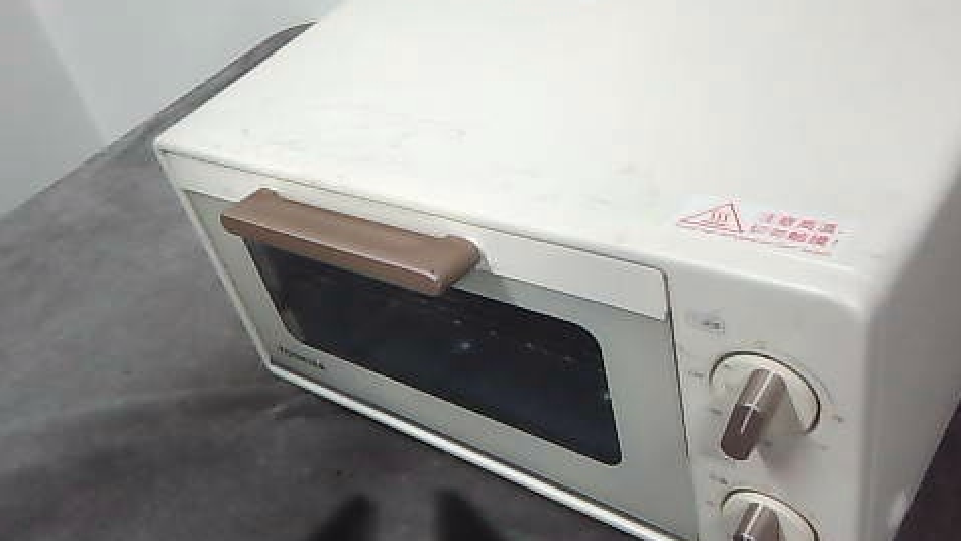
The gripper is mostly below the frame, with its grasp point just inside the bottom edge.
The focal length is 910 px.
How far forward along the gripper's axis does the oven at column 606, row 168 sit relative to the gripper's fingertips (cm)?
Approx. 23.8cm.
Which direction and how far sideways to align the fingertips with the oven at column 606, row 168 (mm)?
Roughly 78mm right.
